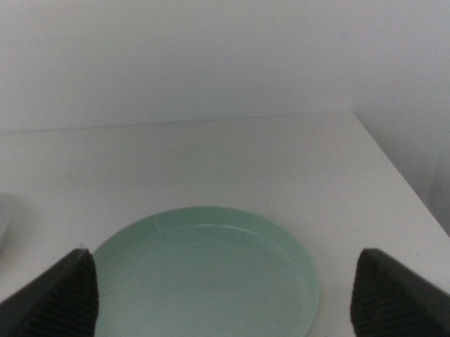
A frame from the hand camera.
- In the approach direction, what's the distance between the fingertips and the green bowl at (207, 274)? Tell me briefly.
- 20.6 cm forward.
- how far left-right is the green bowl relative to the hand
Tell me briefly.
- Around 0.3 cm left.
